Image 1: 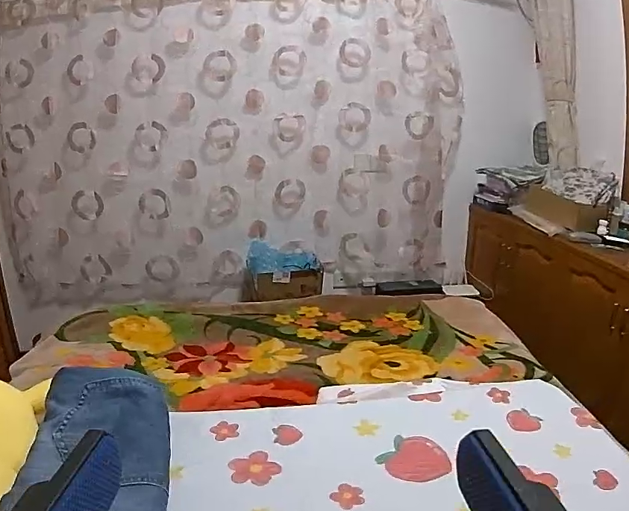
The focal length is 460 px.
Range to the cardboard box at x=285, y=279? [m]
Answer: Approx. 1.97 m
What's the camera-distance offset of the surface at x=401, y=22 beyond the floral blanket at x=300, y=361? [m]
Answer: Approx. 0.84 m
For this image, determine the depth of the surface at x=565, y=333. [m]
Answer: Approx. 1.61 m
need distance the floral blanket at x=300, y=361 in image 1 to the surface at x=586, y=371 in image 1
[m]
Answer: Approx. 1.14 m
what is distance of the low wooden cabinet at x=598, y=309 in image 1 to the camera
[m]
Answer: Approx. 1.45 m
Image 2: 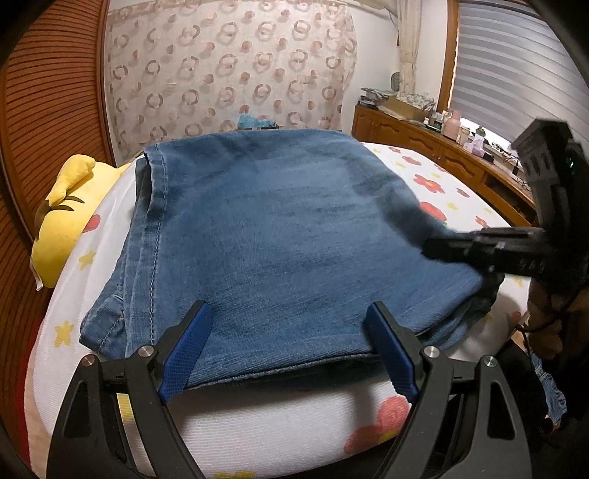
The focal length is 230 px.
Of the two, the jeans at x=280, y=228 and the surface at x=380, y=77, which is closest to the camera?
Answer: The jeans at x=280, y=228
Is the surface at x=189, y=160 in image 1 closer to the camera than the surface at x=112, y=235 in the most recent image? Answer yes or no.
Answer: No
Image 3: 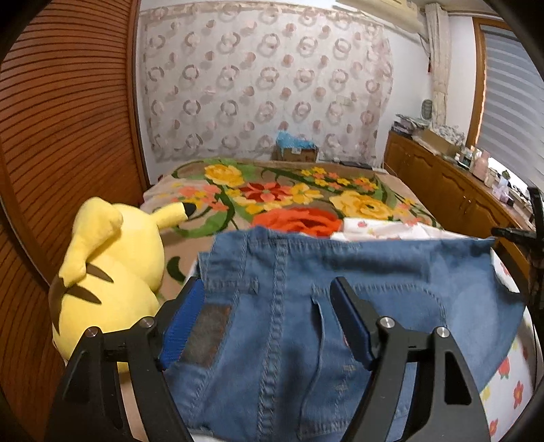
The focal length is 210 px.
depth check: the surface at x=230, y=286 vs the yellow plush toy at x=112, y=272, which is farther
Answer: The yellow plush toy at x=112, y=272
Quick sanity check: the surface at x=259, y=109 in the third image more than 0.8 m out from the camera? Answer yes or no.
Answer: Yes
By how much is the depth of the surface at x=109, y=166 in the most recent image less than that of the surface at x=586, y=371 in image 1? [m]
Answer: 0.92 m
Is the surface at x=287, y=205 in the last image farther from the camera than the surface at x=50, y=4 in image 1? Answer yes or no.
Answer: No
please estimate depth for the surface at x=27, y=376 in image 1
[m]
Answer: Approx. 0.95 m
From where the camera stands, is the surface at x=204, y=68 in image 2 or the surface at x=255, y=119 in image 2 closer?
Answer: The surface at x=204, y=68 in image 2
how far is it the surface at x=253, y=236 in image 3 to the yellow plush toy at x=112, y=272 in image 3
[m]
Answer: Approx. 0.28 m
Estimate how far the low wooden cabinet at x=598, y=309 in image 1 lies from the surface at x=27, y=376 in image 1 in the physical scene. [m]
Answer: Approx. 1.84 m
